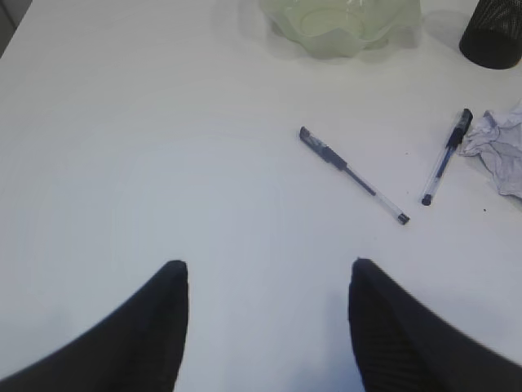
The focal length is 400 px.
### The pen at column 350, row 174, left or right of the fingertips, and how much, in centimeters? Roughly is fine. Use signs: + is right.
9

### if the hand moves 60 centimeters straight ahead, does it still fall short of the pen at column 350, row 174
Nope.

